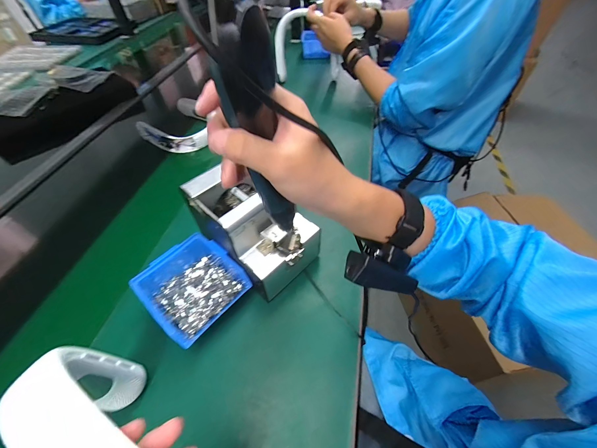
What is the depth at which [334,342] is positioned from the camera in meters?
0.388

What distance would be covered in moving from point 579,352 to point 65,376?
375 millimetres

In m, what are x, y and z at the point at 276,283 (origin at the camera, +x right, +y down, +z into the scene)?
(-0.034, 0.091, 0.397)

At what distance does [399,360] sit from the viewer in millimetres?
534

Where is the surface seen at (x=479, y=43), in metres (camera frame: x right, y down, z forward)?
(0.398, -0.396, 0.573)

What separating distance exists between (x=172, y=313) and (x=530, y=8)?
914 mm

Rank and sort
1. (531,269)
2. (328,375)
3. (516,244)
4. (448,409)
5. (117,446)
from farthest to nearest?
(448,409), (328,375), (516,244), (531,269), (117,446)

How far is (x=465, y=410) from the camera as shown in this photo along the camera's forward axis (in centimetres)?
39.8

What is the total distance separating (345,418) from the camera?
1.092ft

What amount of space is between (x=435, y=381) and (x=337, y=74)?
956 mm

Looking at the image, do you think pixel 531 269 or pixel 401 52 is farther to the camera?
pixel 401 52

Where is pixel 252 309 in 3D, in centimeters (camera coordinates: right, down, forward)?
(-7.3, 13.6, 41.5)

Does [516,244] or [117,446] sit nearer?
[117,446]

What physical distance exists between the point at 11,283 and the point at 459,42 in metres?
1.896

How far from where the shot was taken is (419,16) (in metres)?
0.668

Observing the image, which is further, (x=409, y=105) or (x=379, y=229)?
(x=409, y=105)

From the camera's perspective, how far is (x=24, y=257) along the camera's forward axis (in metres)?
1.216

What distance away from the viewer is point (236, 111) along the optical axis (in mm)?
176

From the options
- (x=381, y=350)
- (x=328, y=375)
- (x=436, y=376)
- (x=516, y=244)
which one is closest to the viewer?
(x=516, y=244)

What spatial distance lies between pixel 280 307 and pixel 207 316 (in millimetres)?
111

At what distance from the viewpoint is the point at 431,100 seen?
0.653m

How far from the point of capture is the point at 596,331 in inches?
7.41

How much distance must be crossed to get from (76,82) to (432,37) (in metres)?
1.123
